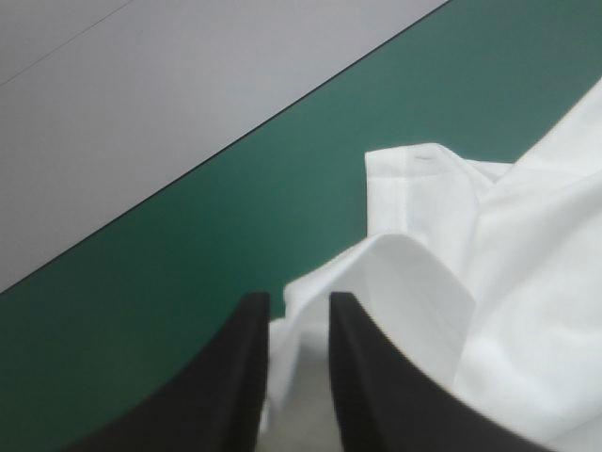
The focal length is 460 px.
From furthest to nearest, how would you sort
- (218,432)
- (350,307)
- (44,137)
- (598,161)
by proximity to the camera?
(44,137), (598,161), (350,307), (218,432)

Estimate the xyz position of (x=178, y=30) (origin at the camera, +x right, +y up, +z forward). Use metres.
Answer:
(-0.105, 0.153, 0.415)

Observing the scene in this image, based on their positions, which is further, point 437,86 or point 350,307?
point 437,86

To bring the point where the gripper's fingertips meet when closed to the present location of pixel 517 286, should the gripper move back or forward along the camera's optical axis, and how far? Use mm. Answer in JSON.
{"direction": "forward", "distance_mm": 112}

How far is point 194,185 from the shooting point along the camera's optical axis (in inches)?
13.09

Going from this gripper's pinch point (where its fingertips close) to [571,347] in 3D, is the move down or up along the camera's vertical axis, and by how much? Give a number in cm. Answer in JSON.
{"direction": "down", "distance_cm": 3.4}

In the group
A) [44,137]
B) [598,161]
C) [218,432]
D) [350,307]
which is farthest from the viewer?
[44,137]

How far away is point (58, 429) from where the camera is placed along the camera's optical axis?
0.896 ft

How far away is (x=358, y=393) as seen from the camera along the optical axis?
0.254 feet

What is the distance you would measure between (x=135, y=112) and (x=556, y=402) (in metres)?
0.340

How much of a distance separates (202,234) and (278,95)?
12.0 centimetres

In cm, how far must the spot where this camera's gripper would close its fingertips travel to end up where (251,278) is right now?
17.0

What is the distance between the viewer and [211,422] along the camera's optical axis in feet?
0.212

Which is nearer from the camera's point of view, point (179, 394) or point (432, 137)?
point (179, 394)

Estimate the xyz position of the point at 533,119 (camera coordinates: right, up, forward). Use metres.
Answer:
(0.145, 0.051, 0.287)

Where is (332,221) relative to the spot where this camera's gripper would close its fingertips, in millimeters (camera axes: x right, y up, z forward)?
(20, 20, 171)

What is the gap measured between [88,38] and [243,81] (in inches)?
7.16

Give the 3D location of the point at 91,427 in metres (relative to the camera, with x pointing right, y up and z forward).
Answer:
(-0.118, -0.129, 0.270)

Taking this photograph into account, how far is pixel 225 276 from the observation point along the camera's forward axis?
293 mm

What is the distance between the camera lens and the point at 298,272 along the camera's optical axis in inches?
11.04

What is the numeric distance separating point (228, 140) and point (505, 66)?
0.645 feet

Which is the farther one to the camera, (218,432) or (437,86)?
(437,86)

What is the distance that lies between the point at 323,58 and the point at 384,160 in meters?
0.113

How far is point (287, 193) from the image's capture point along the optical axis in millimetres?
309

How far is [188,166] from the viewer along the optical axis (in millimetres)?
341

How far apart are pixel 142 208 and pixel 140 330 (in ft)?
0.289

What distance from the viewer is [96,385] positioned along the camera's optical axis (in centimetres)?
28.0
